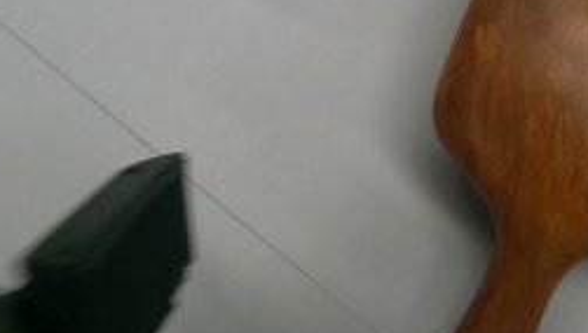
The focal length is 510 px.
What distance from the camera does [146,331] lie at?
8.0cm

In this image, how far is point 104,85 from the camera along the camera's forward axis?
0.189m

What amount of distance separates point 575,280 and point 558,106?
2.38 inches

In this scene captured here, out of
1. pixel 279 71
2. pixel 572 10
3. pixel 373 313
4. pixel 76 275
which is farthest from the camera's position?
pixel 279 71

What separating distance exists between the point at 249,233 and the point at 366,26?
0.082 metres

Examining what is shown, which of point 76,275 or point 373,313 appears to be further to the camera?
point 373,313

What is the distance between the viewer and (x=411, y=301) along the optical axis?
15.6 centimetres

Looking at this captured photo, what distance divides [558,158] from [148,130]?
0.432ft

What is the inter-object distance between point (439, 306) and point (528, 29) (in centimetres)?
8.5

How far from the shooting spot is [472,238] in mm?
158

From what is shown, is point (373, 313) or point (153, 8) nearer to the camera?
point (373, 313)

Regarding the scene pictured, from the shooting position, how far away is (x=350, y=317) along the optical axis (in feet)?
0.520

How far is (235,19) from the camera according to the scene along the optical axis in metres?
0.187

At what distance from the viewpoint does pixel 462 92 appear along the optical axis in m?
0.133

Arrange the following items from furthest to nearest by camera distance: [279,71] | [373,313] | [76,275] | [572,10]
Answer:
1. [279,71]
2. [373,313]
3. [572,10]
4. [76,275]

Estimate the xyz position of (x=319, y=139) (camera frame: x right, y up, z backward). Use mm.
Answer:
(9, 9, -172)

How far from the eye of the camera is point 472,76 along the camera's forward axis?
0.131m

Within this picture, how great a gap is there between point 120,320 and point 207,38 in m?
0.133

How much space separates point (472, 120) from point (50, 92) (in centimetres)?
14.8

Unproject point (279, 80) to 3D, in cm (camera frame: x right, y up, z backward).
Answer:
(-0.5, 3.0, -17.9)

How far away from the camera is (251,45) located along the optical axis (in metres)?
0.184

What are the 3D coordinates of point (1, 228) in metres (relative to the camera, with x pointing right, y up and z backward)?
(-0.098, -0.021, -0.183)

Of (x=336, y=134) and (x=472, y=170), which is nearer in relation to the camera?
(x=472, y=170)
